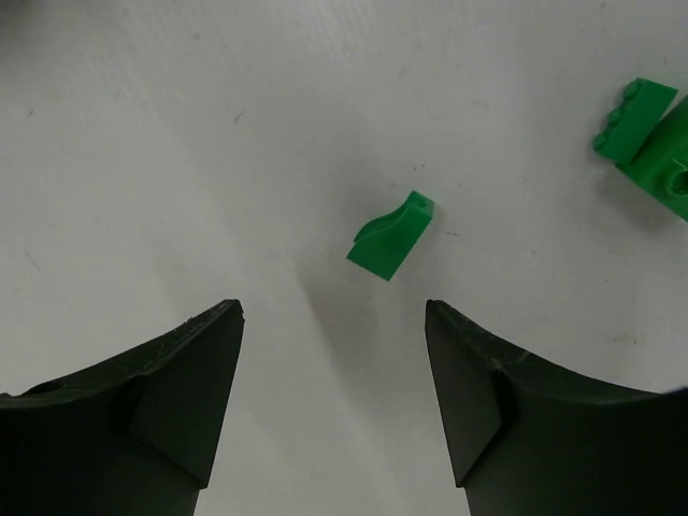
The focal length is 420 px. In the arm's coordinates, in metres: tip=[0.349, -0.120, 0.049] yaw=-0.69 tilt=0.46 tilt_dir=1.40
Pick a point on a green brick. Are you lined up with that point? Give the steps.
Green brick: at (631, 123)
Where the gripper would land: (352, 264)
Gap right in the picture ≈ 0.088 m
Gap up in the picture ≈ 0.061 m
Picture right, in the arm's axes = (cos(yaw), sin(yaw)) = (cos(-0.69), sin(-0.69)) = (0.771, -0.637)
Picture up, in the arm's axes = (-sin(yaw), cos(yaw)) = (0.637, 0.771)
Move = gap right * picture right + gap up * picture up = 0.088 * (0.771, -0.637) + 0.061 * (0.637, 0.771) = (0.107, -0.009) m
Goal = tip + move = (0.349, -0.120) + (0.107, -0.009) = (0.456, -0.129) m
Length of the move = sqrt(0.107^2 + (-0.009)^2) = 0.107 m
Lined up (within 0.02 m)? 0.107 >= 0.02, so no
